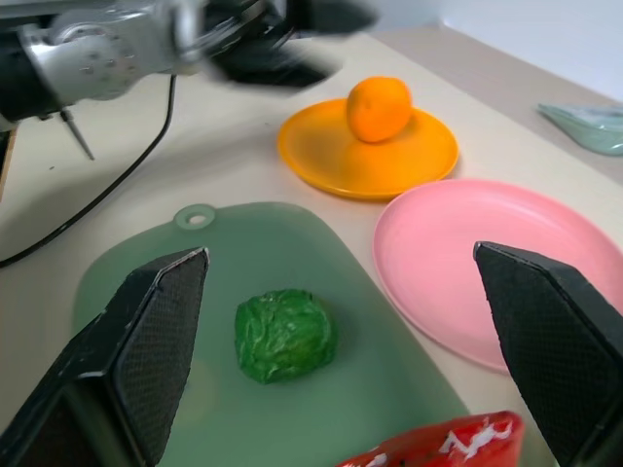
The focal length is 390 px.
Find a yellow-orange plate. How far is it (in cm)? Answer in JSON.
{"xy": [331, 161], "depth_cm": 41.6}
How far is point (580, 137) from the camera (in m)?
0.463
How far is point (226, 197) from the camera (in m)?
0.381
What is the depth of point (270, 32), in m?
0.277
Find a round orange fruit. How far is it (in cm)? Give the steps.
Position in the image: (381, 108)
Opposite edges: (346, 114), (412, 104)
Size in pixels = √((412 - 346)² + (114 - 104)²) = 67 px
Real size ≈ 7.1 cm
Distance = focal length · real size / size in pixels = 390 · 7.1 / 67 = 41.3 cm
